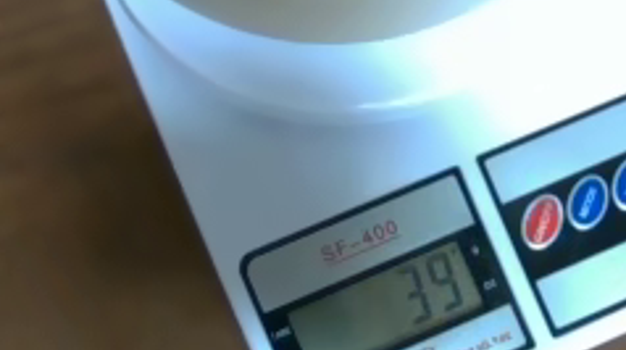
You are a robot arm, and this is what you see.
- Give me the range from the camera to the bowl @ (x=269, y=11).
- The bowl @ (x=269, y=11) is at a depth of 17.9 cm.
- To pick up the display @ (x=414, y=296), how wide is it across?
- The width across the display @ (x=414, y=296) works out to 1.9 cm.
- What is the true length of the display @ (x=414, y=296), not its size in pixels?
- Measured along its longest side, the display @ (x=414, y=296) is about 5.1 cm.
